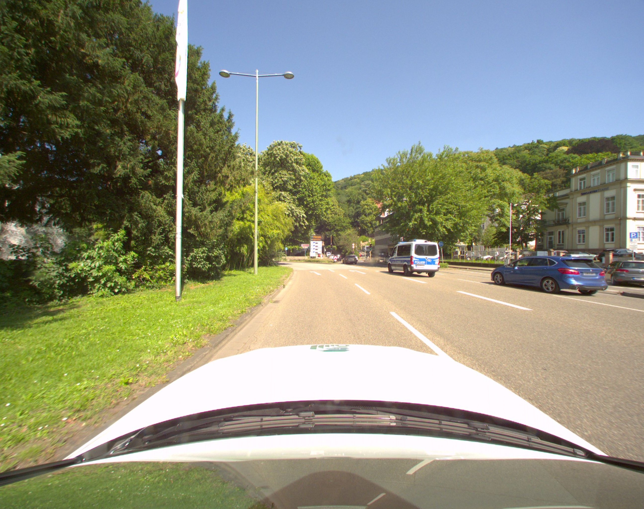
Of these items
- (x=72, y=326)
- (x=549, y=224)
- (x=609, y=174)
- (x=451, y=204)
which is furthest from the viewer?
(x=549, y=224)

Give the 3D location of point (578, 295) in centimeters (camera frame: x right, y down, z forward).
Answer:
(962, 161, 919)

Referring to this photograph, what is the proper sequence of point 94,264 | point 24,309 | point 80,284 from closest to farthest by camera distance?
point 24,309 < point 94,264 < point 80,284

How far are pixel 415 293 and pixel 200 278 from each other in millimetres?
9148

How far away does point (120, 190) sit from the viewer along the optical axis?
26.7ft

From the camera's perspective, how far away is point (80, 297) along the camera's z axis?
7.43 m

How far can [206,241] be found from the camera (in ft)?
33.3

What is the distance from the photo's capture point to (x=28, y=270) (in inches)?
267

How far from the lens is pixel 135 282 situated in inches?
343

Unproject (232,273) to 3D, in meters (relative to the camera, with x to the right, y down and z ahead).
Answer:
(-6.09, 1.30, 15.59)

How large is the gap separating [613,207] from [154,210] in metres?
53.4

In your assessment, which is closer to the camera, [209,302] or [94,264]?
[209,302]

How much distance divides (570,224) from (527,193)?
868 cm

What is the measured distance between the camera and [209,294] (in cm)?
786

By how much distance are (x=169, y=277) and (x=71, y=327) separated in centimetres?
485

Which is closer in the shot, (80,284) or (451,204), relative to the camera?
(80,284)

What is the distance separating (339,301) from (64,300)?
8.23 meters

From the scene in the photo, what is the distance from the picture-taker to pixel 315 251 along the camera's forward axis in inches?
1831

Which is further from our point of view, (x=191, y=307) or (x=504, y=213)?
(x=504, y=213)

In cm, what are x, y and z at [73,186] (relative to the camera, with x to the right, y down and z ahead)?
(-976, -254, 929)

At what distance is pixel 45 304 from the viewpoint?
22.4ft

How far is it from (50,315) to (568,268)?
16012 millimetres

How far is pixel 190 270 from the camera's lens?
9874 millimetres
